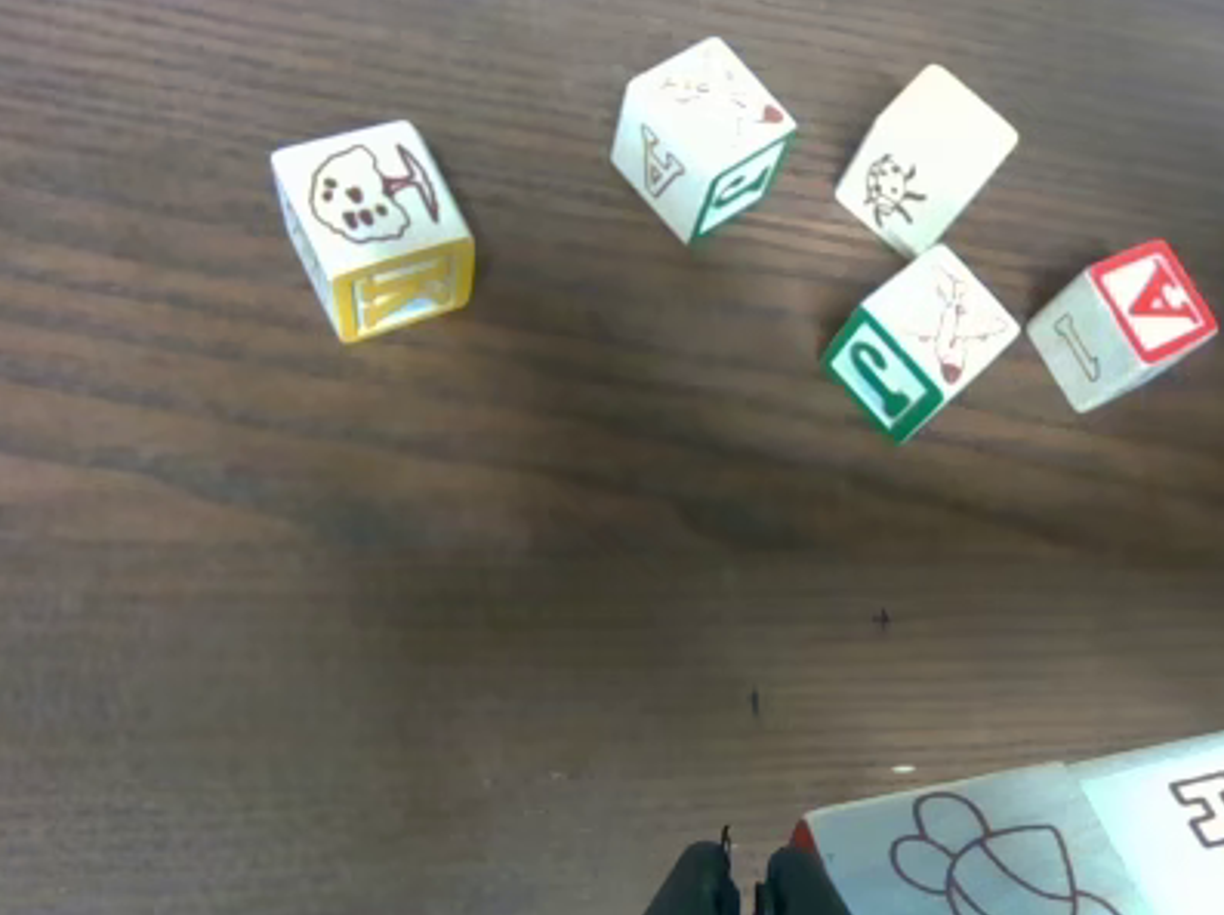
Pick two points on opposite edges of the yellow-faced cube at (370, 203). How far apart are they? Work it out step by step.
True size ≈ 4.0 cm
Edges: (347, 133), (410, 323)
Size in pixels = √((410 - 347)² + (323 - 133)²) = 200 px
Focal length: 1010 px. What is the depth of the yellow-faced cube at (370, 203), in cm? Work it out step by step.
Depth = focal length · true size / size in pixels = 1010 · 4.0 / 200 = 20.2 cm
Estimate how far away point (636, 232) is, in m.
0.25
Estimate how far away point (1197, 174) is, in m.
0.32
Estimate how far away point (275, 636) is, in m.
0.20
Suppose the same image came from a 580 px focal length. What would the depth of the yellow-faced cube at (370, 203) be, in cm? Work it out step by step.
Depth = focal length · true size / size in pixels = 580 · 4.0 / 200 = 11.6 cm
